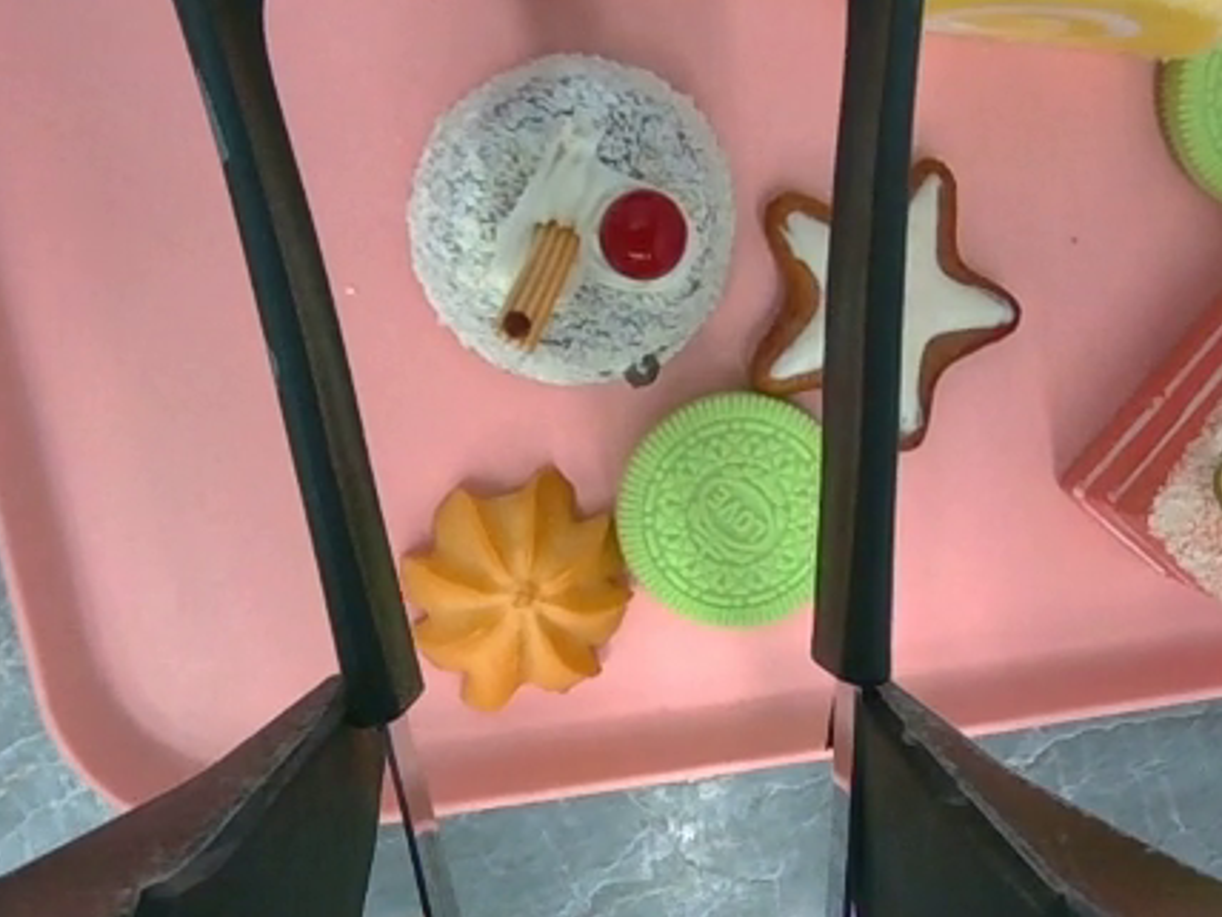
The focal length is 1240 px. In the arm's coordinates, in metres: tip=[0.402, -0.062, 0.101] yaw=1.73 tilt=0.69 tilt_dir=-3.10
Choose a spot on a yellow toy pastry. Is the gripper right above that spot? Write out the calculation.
Yellow toy pastry: at (515, 587)
Going straight down, the gripper lands at: (574, 570)
Error right in the picture ≈ -0.011 m
Error up in the picture ≈ -0.002 m
Picture right, in the arm's axes = (cos(yaw), sin(yaw)) = (cos(1.73), sin(1.73)) = (-0.159, 0.987)
Picture up, in the arm's axes = (-sin(yaw), cos(yaw)) = (-0.987, -0.159)
Move = error right × picture right + error up × picture up = -0.011 × (-0.159, 0.987) + (-0.002) × (-0.987, -0.159) = (0.004, -0.011) m
New position = tip + move = (0.402, -0.062) + (0.004, -0.011) = (0.406, -0.073) m
Distance to move = √(0.004² + (-0.011)²) = 0.012 m
Lined up (within 0.02 m)? 0.012 < 0.02, so yes
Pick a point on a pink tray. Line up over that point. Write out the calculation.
Pink tray: at (44, 101)
Going straight down, the gripper lands at: (574, 570)
Error right in the picture ≈ -0.088 m
Error up in the picture ≈ 0.082 m
Picture right, in the arm's axes = (cos(yaw), sin(yaw)) = (cos(1.73), sin(1.73)) = (-0.159, 0.987)
Picture up, in the arm's axes = (-sin(yaw), cos(yaw)) = (-0.987, -0.159)
Move = error right × picture right + error up × picture up = -0.088 × (-0.159, 0.987) + 0.082 × (-0.987, -0.159) = (-0.067, -0.100) m
New position = tip + move = (0.402, -0.062) + (-0.067, -0.100) = (0.335, -0.162) m
Distance to move = √((-0.067)² + (-0.100)²) = 0.120 m
Lined up to begin with (within 0.02 m)? 0.120 ≥ 0.02, so no
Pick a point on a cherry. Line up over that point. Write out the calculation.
Cherry: at (640, 235)
Going straight down, the gripper lands at: (574, 570)
Error right in the picture ≈ 0.009 m
Error up in the picture ≈ 0.057 m
Picture right, in the arm's axes = (cos(yaw), sin(yaw)) = (cos(1.73), sin(1.73)) = (-0.159, 0.987)
Picture up, in the arm's axes = (-sin(yaw), cos(yaw)) = (-0.987, -0.159)
Move = error right × picture right + error up × picture up = 0.009 × (-0.159, 0.987) + 0.057 × (-0.987, -0.159) = (-0.058, 0.000) m
New position = tip + move = (0.402, -0.062) + (-0.058, 0.000) = (0.344, -0.062) m
Distance to move = √((-0.058)² + 0.000²) = 0.058 m
Lined up to begin with (within 0.02 m)? 0.058 ≥ 0.02, so no
